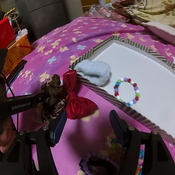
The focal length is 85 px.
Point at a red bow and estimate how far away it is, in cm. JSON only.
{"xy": [77, 105], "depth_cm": 16.6}
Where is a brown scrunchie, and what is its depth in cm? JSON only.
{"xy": [55, 87], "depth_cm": 15.4}
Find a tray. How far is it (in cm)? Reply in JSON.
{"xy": [102, 89], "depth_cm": 15.2}
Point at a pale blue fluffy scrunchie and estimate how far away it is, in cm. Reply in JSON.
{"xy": [94, 71], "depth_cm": 17.6}
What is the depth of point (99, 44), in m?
0.243
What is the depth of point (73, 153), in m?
0.129
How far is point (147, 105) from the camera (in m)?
0.153
